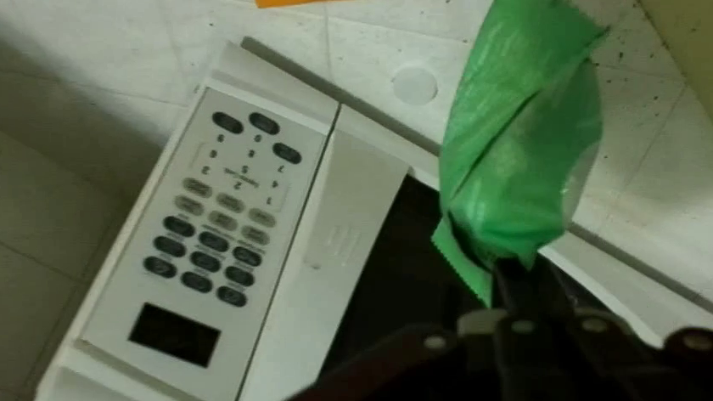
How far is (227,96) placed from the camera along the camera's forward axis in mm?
374

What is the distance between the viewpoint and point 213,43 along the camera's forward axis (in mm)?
429

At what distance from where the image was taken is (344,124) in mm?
403

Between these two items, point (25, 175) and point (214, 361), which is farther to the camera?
point (25, 175)

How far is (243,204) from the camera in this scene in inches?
13.67

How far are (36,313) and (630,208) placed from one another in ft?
1.649

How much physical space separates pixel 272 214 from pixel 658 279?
364 mm

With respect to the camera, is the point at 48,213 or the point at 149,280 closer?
the point at 149,280

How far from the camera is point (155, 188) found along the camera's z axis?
33.1cm

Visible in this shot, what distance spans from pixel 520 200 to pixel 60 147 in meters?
0.535

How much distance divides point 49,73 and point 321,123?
0.244 metres

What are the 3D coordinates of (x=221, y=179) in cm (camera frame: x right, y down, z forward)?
(-7.3, -1.1, 34.8)

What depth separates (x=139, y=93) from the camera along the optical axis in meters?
0.495

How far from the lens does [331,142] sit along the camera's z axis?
1.283 ft

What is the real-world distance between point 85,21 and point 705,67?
0.395 meters

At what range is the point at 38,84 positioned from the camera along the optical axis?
0.518 meters

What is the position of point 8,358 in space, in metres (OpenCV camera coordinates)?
(-0.286, 0.132, 0.534)

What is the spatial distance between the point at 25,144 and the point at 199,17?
281mm

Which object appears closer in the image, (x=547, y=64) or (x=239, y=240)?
(x=547, y=64)

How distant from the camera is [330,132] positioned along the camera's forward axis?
0.400 m

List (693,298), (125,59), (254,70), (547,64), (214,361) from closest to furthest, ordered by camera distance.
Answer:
(547,64) < (214,361) < (254,70) < (125,59) < (693,298)

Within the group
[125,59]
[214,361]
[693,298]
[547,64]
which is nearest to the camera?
[547,64]

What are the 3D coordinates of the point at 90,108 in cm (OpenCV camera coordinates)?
(-21.4, -7.4, 52.8)
